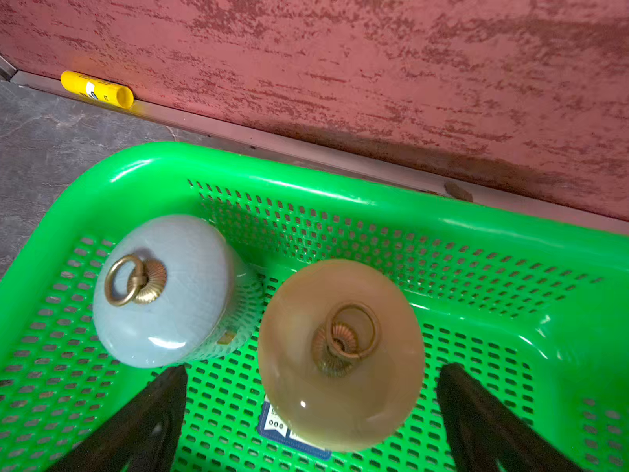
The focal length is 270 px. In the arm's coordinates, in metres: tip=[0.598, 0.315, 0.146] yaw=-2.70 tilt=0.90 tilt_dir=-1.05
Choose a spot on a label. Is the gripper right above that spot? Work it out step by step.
Label: at (274, 430)
Where the gripper would land: (314, 379)
Gap right in the picture ~ -0.036 m
Gap up in the picture ~ -0.035 m
Picture right, in the arm's axes = (cos(yaw), sin(yaw)) = (cos(-2.70), sin(-2.70)) = (-0.904, -0.427)
Picture up, in the arm's axes = (-sin(yaw), cos(yaw)) = (0.427, -0.904)
Move = gap right * picture right + gap up * picture up = -0.036 * (-0.904, -0.427) + (-0.035) * (0.427, -0.904) = (0.018, 0.047) m
Target = tip + move = (0.598, 0.315) + (0.018, 0.047) = (0.616, 0.362) m
Distance to move = sqrt(0.018**2 + 0.047**2) = 0.050 m
Lined up (within 0.02 m)? 0.050 >= 0.02, so no
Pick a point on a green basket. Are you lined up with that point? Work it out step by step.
Green basket: at (554, 305)
Where the gripper would land: (314, 379)
Gap right in the picture ~ 0.145 m
Gap up in the picture ~ 0.038 m
Picture right, in the arm's axes = (cos(yaw), sin(yaw)) = (cos(-2.70), sin(-2.70)) = (-0.904, -0.427)
Picture up, in the arm's axes = (-sin(yaw), cos(yaw)) = (0.427, -0.904)
Move = gap right * picture right + gap up * picture up = 0.145 * (-0.904, -0.427) + 0.038 * (0.427, -0.904) = (-0.115, -0.096) m
Target = tip + move = (0.598, 0.315) + (-0.115, -0.096) = (0.483, 0.219) m
Distance to move = sqrt((-0.115)**2 + (-0.096)**2) = 0.150 m
Lined up (within 0.02 m)? 0.150 >= 0.02, so no
